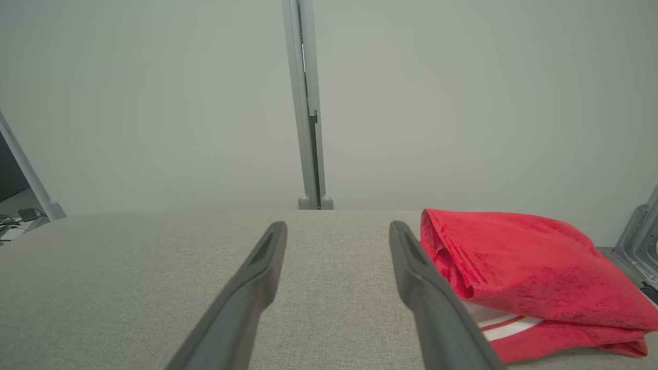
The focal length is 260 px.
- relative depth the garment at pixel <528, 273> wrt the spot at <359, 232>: -201 mm
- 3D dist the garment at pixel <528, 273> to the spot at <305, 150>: 649 mm
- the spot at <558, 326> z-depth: 218 mm
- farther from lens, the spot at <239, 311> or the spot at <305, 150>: the spot at <305, 150>
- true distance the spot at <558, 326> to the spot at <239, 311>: 293 mm
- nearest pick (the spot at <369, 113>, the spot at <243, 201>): the spot at <369, 113>
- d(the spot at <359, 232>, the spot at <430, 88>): 466 mm
